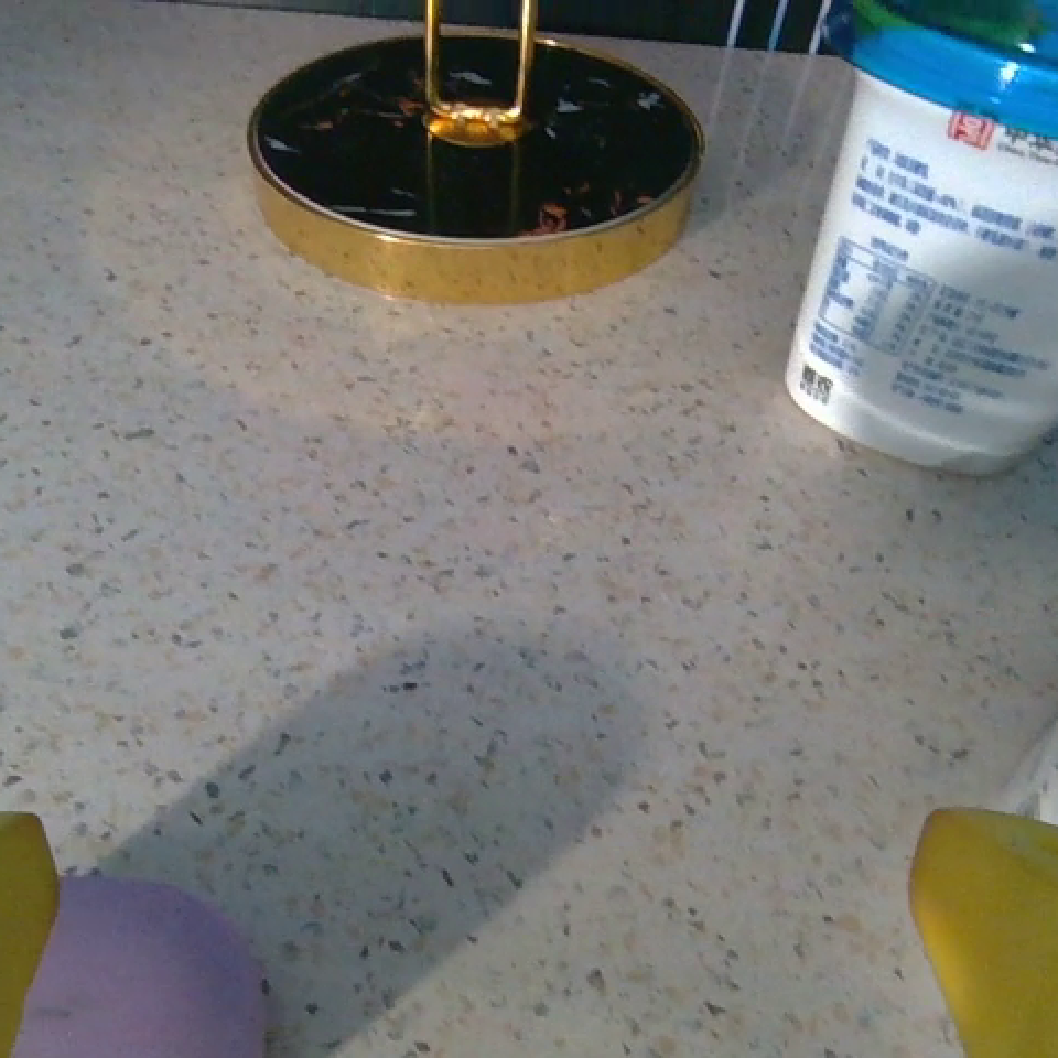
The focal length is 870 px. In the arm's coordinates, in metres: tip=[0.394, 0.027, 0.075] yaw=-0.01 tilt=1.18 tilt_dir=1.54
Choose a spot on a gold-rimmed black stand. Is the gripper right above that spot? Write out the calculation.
Gold-rimmed black stand: at (477, 155)
Going straight down, the gripper lands at: (463, 1005)
Gap right in the image ≈ 0.004 m
Gap up in the image ≈ 0.243 m
Image right, in the arm's axes = (cos(yaw), sin(yaw)) = (cos(-0.01), sin(-0.01)) = (1.000, -0.010)
Image up, in the arm's axes = (-sin(yaw), cos(yaw)) = (0.010, 1.000)
Move = gap right * image right + gap up * image up = 0.004 * (1.000, -0.010) + 0.243 * (0.010, 1.000) = (0.006, 0.243) m
Target = tip + move = (0.394, 0.027) + (0.006, 0.243) = (0.400, 0.270) m
Distance to move = sqrt(0.006^2 + 0.243^2) = 0.243 m
Lined up (within 0.02 m)? 0.243 >= 0.02, so no
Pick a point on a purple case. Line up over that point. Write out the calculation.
Purple case: at (131, 975)
Going straight down, the gripper lands at: (463, 1005)
Gap right in the image ≈ -0.048 m
Gap up in the image ≈ -0.001 m
Image right, in the arm's axes = (cos(yaw), sin(yaw)) = (cos(-0.01), sin(-0.01)) = (1.000, -0.010)
Image up, in the arm's axes = (-sin(yaw), cos(yaw)) = (0.010, 1.000)
Move = gap right * image right + gap up * image up = -0.048 * (1.000, -0.010) + (-0.001) * (0.010, 1.000) = (-0.048, -0.001) m
Target = tip + move = (0.394, 0.027) + (-0.048, -0.001) = (0.346, 0.026) m
Distance to move = sqrt((-0.048)^2 + (-0.001)^2) = 0.048 m
Lined up to begin with (within 0.02 m)? 0.048 >= 0.02, so no
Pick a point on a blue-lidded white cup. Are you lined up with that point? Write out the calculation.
Blue-lidded white cup: at (984, 243)
Going straight down, the gripper lands at: (463, 1005)
Gap right in the image ≈ 0.101 m
Gap up in the image ≈ 0.118 m
Image right, in the arm's axes = (cos(yaw), sin(yaw)) = (cos(-0.01), sin(-0.01)) = (1.000, -0.010)
Image up, in the arm's axes = (-sin(yaw), cos(yaw)) = (0.010, 1.000)
Move = gap right * image right + gap up * image up = 0.101 * (1.000, -0.010) + 0.118 * (0.010, 1.000) = (0.102, 0.117) m
Target = tip + move = (0.394, 0.027) + (0.102, 0.117) = (0.496, 0.144) m
Distance to move = sqrt(0.102^2 + 0.117^2) = 0.155 m
Lined up (within 0.02 m)? 0.155 >= 0.02, so no
